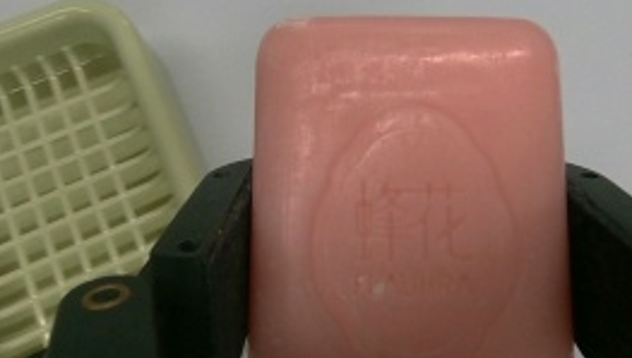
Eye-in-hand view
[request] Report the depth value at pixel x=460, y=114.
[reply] Roughly 7.9 cm.
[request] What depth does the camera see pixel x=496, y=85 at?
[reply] Roughly 7.9 cm.
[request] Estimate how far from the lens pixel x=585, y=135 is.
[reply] Roughly 19.1 cm.
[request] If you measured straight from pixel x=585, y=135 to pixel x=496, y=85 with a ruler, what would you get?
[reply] Roughly 13.4 cm.
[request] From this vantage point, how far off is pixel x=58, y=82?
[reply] Roughly 18.3 cm.
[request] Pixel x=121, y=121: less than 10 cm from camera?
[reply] No.
